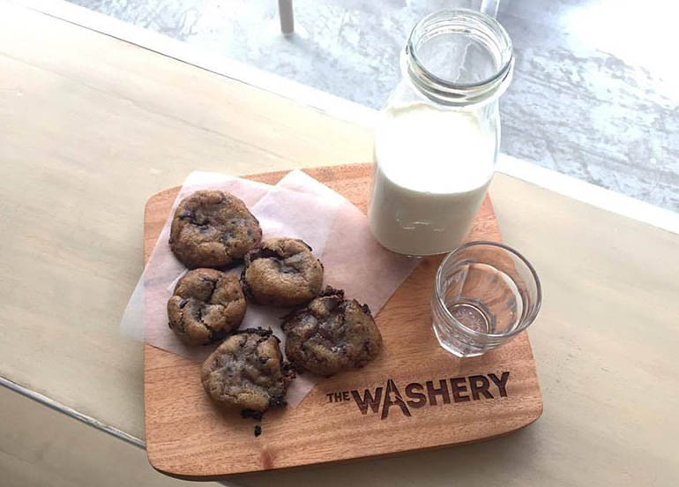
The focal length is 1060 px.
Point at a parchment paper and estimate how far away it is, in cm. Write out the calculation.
Position in the image: (274, 221)
Edges: (131, 297), (417, 260)
Size in pixels = √((417 − 131)² + (297 − 260)²) = 288 px
Physical size ≈ 19.5 cm
Distance = focal length × physical size ÷ size in pixels = 1060 × 19.5 ÷ 288 = 71.8 cm
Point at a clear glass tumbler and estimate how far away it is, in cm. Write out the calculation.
Position in the image: (483, 297)
Edges: (443, 348), (518, 253)
Size in pixels = √((518 − 443)² + (348 − 253)²) = 121 px
Physical size ≈ 7.9 cm
Distance = focal length × physical size ÷ size in pixels = 1060 × 7.9 ÷ 121 = 69.2 cm
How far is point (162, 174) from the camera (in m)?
0.76
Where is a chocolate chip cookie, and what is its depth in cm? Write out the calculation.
Position in the image: (332, 334)
Edges: (287, 338), (378, 331)
Size in pixels = √((378 − 287)² + (338 − 331)²) = 91 px
Physical size ≈ 5.8 cm
Distance = focal length × physical size ÷ size in pixels = 1060 × 5.8 ÷ 91 = 67.6 cm
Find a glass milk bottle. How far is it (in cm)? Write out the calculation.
Position in the image: (440, 132)
Edges: (410, 254), (470, 11)
Size in pixels = √((470 − 410)² + (254 − 11)²) = 250 px
Physical size ≈ 15.5 cm
Distance = focal length × physical size ÷ size in pixels = 1060 × 15.5 ÷ 250 = 65.7 cm
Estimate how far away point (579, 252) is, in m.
0.73
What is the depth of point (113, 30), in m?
0.82
